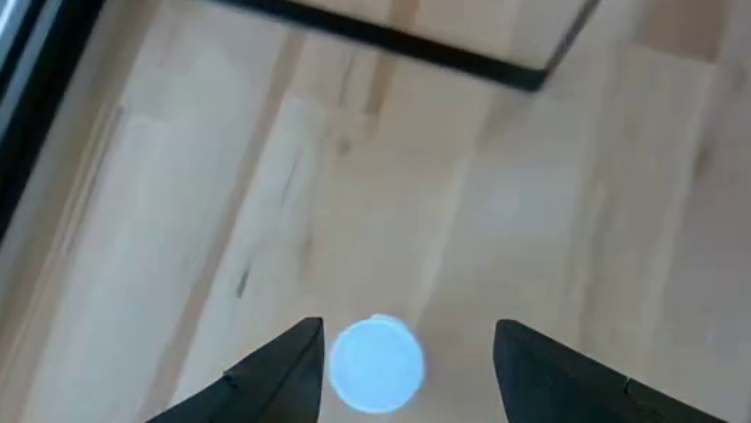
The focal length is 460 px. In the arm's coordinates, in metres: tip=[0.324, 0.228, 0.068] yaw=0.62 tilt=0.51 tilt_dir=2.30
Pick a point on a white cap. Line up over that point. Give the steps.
White cap: pixel (376, 365)
Spot straight below the gripper: (416, 341)
Gap right in the picture ~ -0.012 m
Gap up in the picture ~ -0.006 m
Picture right, in the arm's axes = (cos(yaw), sin(yaw)) = (cos(0.62), sin(0.62)) = (0.814, 0.581)
Picture up, in the arm's axes = (-sin(yaw), cos(yaw)) = (-0.581, 0.814)
Move = gap right * picture right + gap up * picture up = -0.012 * (0.814, 0.581) + (-0.006) * (-0.581, 0.814) = (-0.006, -0.012) m
Goal = tip + move = (0.324, 0.228) + (-0.006, -0.012) = (0.318, 0.216) m
Distance to move = sqrt((-0.006)**2 + (-0.012)**2) = 0.013 m
Lined up before the move (within 0.02 m)? 0.013 < 0.02, so yes
